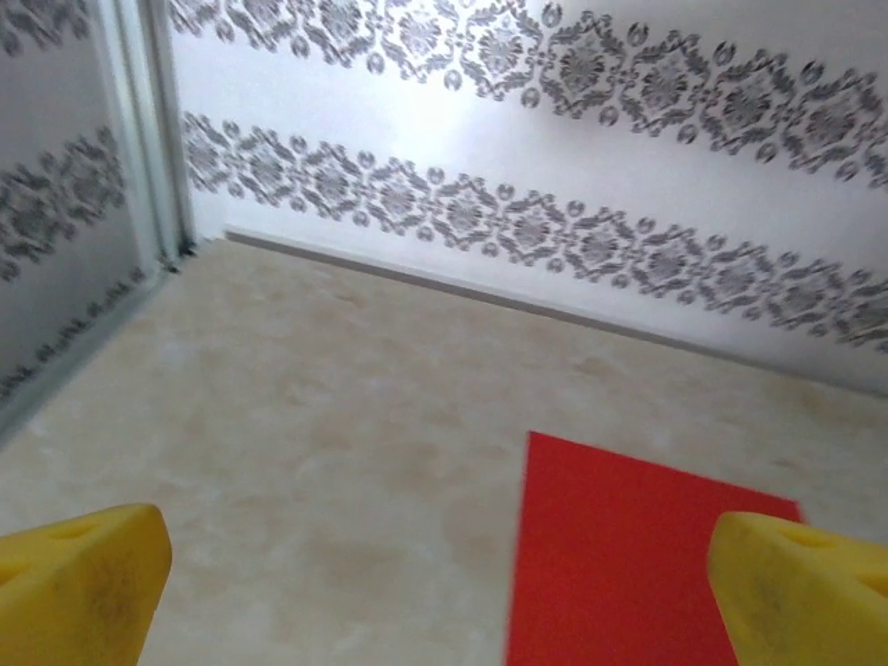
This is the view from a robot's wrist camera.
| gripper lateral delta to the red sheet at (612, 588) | Right: 10cm |
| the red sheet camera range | 31cm |
